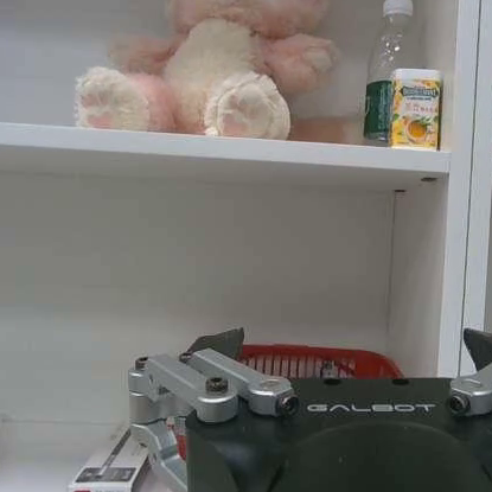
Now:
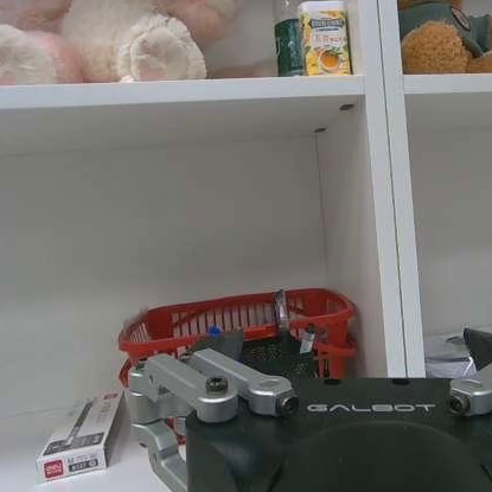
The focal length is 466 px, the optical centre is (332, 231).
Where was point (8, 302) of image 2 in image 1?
[79, 314]
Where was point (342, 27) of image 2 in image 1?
[434, 98]
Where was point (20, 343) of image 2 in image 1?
[82, 354]
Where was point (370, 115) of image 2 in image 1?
[451, 194]
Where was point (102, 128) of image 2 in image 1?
[184, 169]
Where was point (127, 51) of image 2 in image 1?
[216, 104]
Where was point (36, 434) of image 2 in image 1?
[78, 449]
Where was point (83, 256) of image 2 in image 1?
[151, 281]
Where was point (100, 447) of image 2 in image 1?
[128, 485]
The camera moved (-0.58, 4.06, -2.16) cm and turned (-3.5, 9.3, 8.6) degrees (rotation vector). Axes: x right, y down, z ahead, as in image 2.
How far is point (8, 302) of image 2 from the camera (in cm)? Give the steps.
Match in image 1: (79, 314)
Lens distortion: small
With the camera's turn undone = (79, 314) rotated by (3.5, -9.3, -8.6) degrees = (-10, 339)
Disparity in y = 339 - 302 = 37 px
Pixels from centre = 339 - 231 = 108 px
Depth = (focal length × move down - pixels from centre × move ahead) / disparity = (466 × 4.06 - 108 × (-2.16)) / 37 = (1891.96 - (-233.28)) / 37 = 2125.24 / 37 = 57.4 cm
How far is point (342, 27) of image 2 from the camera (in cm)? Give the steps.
Match in image 1: (434, 98)
Lens distortion: small
With the camera's turn undone = (434, 98) rotated by (3.5, -9.3, -8.6) degrees = (335, 61)
Disparity in y = 61 - 27 = 34 px
Pixels from centre = 61 - 231 = -170 px
Depth = (focal length × move down - pixels from centre × move ahead) / disparity = (466 × 4.06 - (-170) × (-2.16)) / 34 = (1891.96 - 367.2) / 34 = 1524.76 / 34 = 44.8 cm
